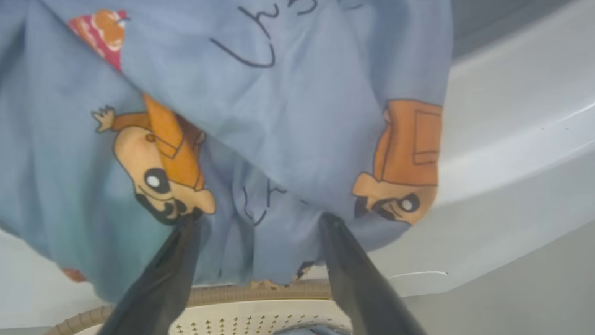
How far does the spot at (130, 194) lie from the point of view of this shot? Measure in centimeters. 8.7
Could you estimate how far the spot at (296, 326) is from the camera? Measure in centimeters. 28.5
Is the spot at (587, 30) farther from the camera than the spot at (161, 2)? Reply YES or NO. YES
